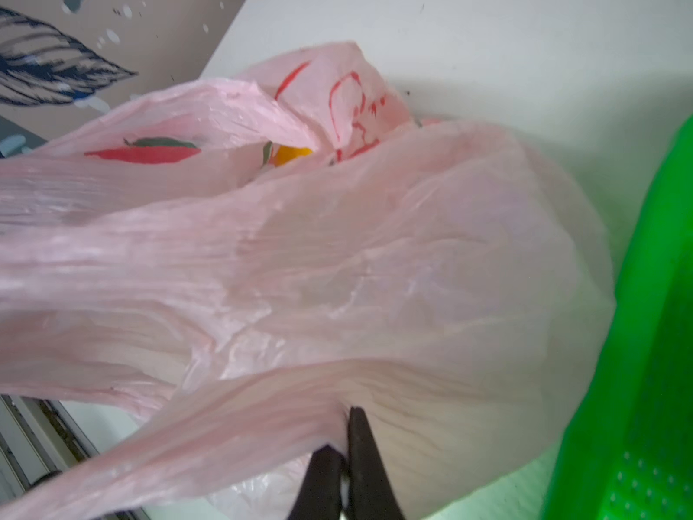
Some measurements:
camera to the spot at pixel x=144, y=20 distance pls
411mm
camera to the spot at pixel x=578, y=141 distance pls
239mm
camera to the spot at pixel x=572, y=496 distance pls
112mm
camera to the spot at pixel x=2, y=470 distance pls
326mm
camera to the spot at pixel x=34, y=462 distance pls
316mm
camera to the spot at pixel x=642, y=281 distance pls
121mm
